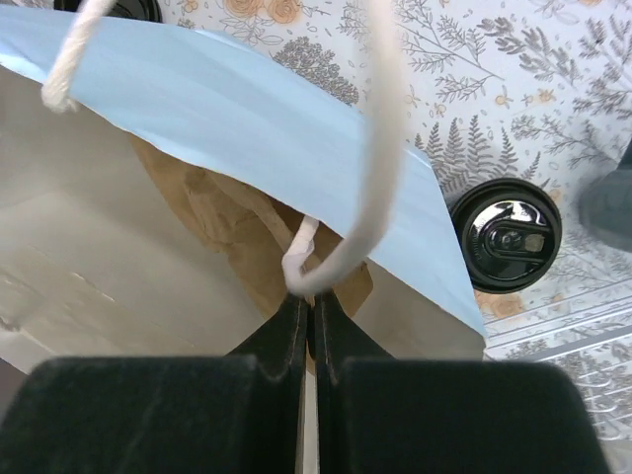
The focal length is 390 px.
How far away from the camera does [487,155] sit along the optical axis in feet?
1.241

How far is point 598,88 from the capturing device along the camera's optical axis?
364 mm

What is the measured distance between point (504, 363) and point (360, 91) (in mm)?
377

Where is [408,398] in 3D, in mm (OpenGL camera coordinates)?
(8, -13, -32)

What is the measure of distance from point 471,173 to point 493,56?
0.110 meters

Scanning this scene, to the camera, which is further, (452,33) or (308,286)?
(452,33)

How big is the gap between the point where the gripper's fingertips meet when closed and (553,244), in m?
0.218

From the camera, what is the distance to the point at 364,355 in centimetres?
8.0

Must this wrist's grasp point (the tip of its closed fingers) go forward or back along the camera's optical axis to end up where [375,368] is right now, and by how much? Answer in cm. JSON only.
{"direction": "back", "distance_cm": 11.6}

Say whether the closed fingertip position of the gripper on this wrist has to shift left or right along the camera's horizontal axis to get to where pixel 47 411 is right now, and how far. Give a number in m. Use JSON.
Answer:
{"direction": "left", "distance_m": 0.021}

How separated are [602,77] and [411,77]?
18.0 centimetres

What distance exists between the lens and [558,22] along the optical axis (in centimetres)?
35.8

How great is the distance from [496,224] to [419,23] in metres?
0.214

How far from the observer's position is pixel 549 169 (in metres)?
0.377

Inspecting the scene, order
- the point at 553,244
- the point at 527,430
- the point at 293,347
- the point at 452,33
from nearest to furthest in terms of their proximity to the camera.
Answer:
the point at 527,430 < the point at 293,347 < the point at 553,244 < the point at 452,33

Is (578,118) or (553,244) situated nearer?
(553,244)

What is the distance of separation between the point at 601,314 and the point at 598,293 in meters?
0.023

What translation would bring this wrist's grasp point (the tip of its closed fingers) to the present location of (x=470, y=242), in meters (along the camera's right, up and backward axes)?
(0.115, 0.018, -0.136)

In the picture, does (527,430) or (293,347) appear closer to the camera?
(527,430)

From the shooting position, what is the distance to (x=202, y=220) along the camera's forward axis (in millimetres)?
199

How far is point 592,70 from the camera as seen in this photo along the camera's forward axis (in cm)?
36.2

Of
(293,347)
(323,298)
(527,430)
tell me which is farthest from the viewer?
(323,298)

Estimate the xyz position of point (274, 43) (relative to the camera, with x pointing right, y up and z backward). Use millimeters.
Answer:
(-41, 191, -374)

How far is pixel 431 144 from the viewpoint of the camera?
14.94 inches

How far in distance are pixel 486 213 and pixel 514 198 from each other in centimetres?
2.3

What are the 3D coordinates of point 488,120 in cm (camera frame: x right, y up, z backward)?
(16.7, 11.7, -37.3)

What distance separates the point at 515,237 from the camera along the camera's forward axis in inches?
11.23
